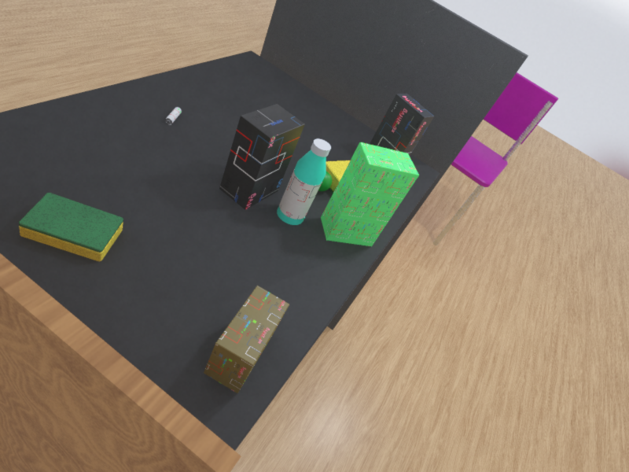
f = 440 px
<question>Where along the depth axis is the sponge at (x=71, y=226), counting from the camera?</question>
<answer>~0.583 m</answer>
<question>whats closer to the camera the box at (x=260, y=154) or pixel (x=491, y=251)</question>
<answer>the box at (x=260, y=154)</answer>
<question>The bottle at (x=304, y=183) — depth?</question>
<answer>~0.725 m</answer>
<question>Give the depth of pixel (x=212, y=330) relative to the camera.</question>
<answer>~0.582 m</answer>
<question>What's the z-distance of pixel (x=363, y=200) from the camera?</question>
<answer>~0.736 m</answer>
